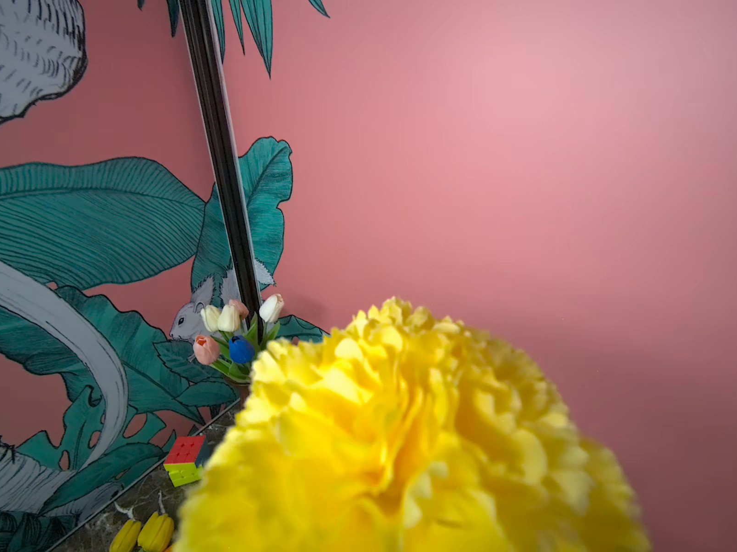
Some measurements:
[request] What's the range from the camera to the spot at <176, 307>, in cm?
[reply] 62.4
[request] Of the spot at <165, 425> and the spot at <89, 306>, which has the smaller depth?
[reply] spot at <89, 306>
[request] Can you tell me which is farther away, the spot at <266, 197> or the spot at <505, 158>?
[reply] spot at <266, 197>
[request] In this picture, how far from the camera is the spot at <588, 248>, in cm?
[reply] 35.6
